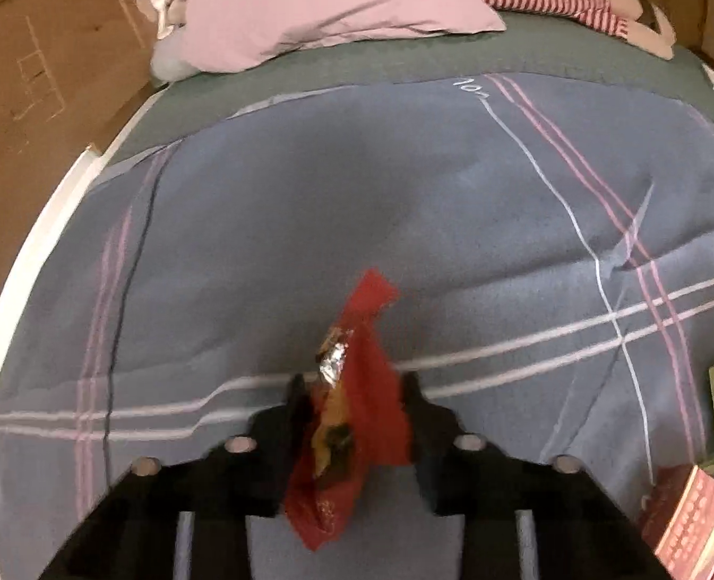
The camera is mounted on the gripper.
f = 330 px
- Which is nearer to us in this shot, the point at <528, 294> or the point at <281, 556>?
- The point at <281, 556> is the nearer one.
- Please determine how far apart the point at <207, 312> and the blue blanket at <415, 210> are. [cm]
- Around 13.2cm, point to point.
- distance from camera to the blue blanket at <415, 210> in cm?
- Depth: 18.2cm.
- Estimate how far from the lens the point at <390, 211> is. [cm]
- About 18.4cm from the camera.
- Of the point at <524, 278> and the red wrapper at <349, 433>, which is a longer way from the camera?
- The point at <524, 278> is further.
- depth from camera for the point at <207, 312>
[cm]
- I'd say 17.1cm.
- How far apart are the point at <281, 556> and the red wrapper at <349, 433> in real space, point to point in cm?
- Just about 7.0cm.
